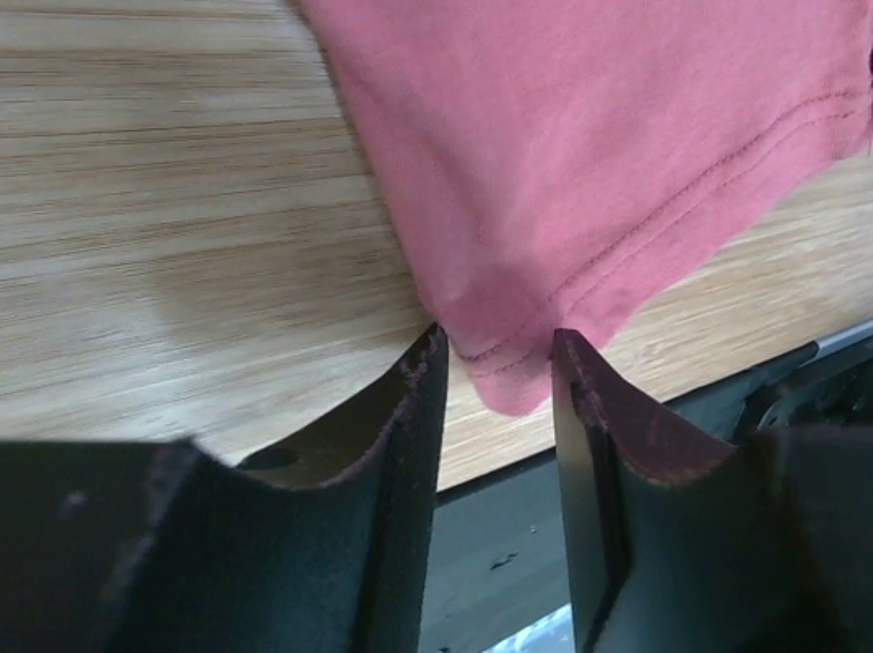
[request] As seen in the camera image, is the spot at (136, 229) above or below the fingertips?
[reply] above
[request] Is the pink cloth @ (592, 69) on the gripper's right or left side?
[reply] right
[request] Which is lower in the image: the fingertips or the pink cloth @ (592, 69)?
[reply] the fingertips
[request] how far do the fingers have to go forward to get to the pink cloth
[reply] 2.9 centimetres
